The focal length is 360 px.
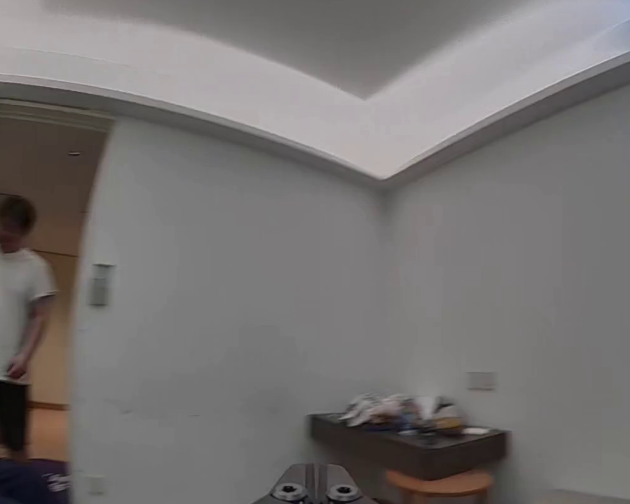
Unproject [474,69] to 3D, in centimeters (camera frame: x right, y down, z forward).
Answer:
(88.7, -107.0, 177.7)

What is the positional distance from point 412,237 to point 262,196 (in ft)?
3.324

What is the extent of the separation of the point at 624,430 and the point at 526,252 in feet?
3.160

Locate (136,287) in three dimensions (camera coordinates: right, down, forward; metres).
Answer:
(-0.899, 0.158, 1.663)

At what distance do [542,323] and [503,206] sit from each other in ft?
2.171

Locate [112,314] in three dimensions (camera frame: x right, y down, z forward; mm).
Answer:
(-997, 277, 1569)

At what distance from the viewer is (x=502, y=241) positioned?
5.693 feet

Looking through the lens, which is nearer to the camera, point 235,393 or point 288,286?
point 235,393

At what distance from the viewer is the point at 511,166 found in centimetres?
176.9

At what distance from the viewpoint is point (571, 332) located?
51.24 inches

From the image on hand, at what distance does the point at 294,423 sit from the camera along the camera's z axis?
1.906 m

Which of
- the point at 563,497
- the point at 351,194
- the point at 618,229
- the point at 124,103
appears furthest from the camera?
the point at 351,194

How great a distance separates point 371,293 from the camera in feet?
7.908

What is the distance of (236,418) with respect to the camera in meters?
1.750

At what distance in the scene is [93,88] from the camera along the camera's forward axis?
169.2 centimetres

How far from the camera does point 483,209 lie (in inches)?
74.49

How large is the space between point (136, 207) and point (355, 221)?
1.430 meters

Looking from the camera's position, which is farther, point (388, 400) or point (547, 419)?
point (388, 400)

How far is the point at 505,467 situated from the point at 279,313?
1.490m

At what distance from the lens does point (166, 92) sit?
77.41 inches

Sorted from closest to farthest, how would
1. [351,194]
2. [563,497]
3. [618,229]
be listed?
1. [563,497]
2. [618,229]
3. [351,194]

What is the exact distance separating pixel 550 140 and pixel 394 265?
131.1 centimetres
